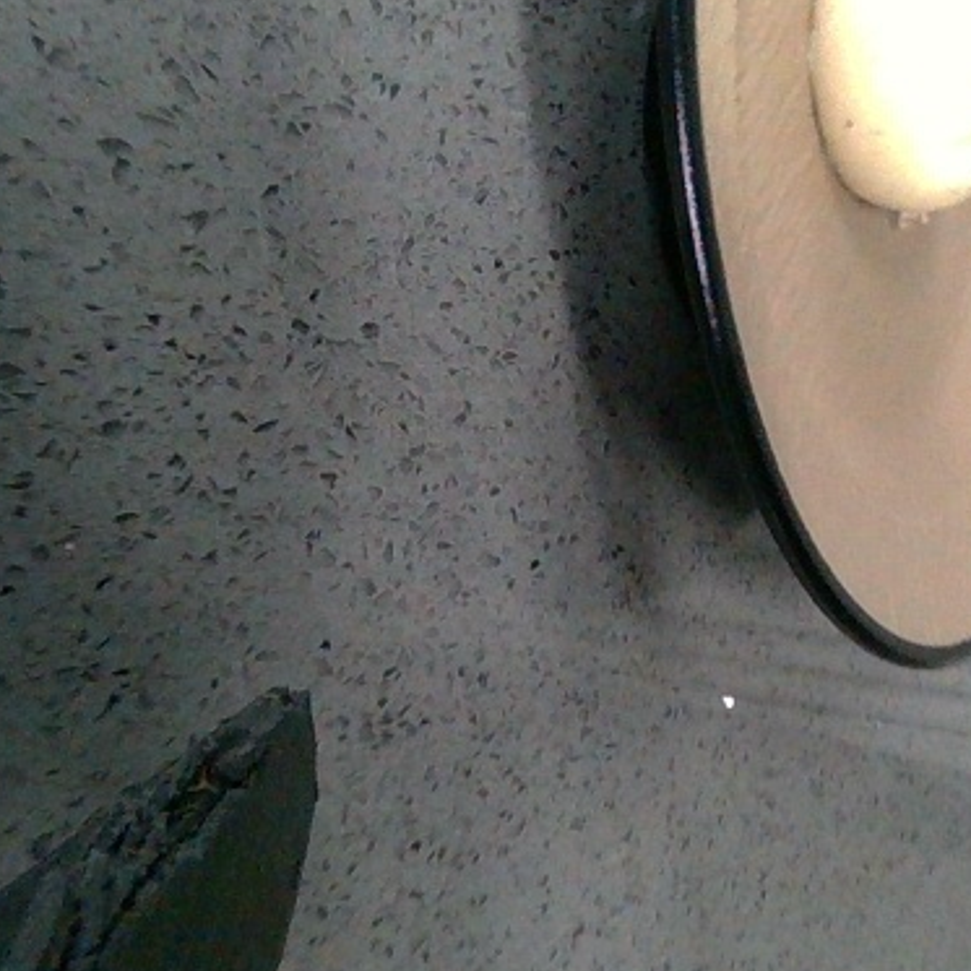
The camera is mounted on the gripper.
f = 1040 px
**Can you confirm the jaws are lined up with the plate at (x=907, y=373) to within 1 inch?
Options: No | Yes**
No

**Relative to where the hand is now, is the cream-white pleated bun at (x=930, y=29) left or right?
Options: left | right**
right

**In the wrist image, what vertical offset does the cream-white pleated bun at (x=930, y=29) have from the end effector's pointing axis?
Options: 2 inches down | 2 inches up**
2 inches up

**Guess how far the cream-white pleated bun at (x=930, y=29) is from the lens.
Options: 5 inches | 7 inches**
7 inches

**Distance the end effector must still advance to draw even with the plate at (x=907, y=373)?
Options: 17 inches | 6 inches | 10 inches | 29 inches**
6 inches

